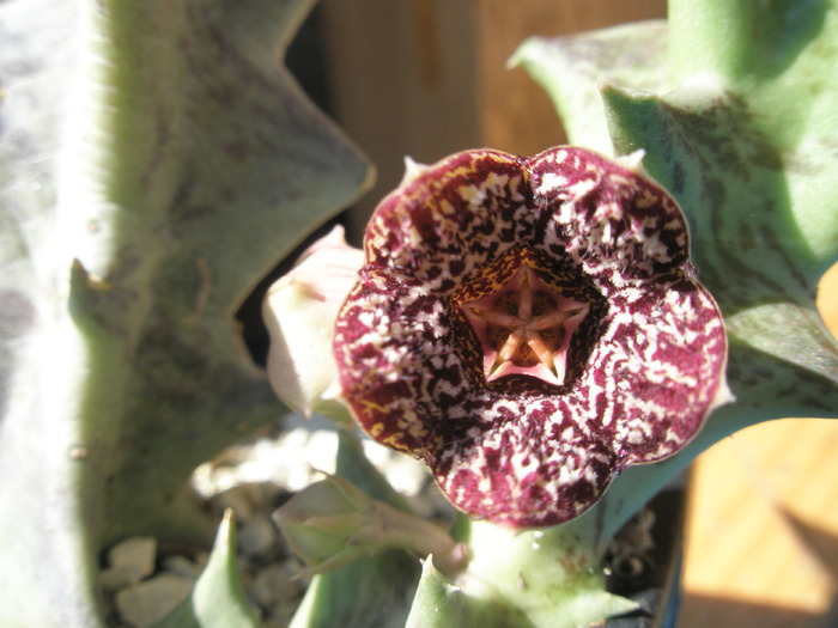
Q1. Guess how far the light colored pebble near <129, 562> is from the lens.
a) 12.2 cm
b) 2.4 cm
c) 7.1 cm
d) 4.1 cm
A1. a) 12.2 cm

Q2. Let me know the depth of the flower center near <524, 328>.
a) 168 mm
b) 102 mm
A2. b) 102 mm

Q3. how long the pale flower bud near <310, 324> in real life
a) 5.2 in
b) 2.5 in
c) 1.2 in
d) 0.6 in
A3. d) 0.6 in

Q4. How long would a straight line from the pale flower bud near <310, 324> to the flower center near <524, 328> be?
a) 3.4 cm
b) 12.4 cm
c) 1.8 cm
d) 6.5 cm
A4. c) 1.8 cm

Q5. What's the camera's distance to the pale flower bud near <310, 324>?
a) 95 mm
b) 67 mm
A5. a) 95 mm

